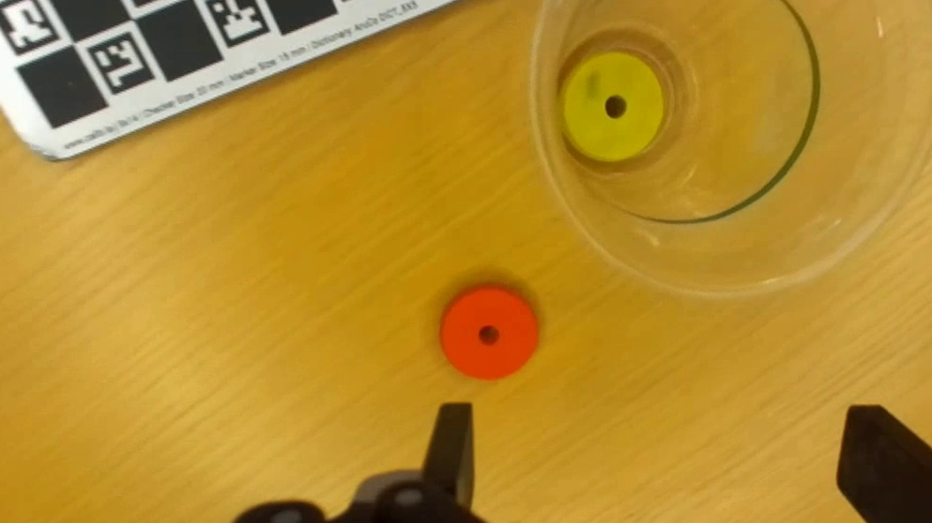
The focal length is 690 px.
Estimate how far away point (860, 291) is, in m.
0.28
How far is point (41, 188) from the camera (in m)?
0.23
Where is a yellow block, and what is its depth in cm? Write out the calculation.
Pixel: (631, 125)
Edges: (608, 50), (617, 162)
Size in the image = √((617 - 608)² + (162 - 50)²) = 112 px
Physical size ≈ 3.8 cm
Depth = focal length · physical size / size in the image = 690 · 3.8 / 112 = 23.4 cm
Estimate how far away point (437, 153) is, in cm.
24.7
